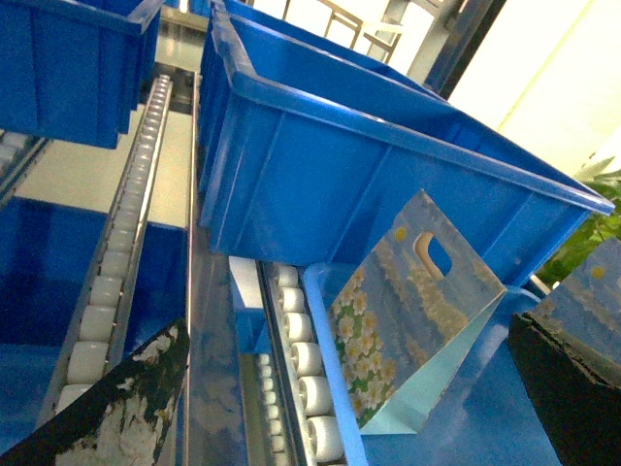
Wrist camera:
How far away does the gift bag located at <408, 310> sit from the point where this was shot in cm? 28.7
distance from camera to the surface at <291, 240> in cm? 38.7
The surface at <329, 374> and the surface at <444, 138>: which is further from the camera? surface at <444, 138>
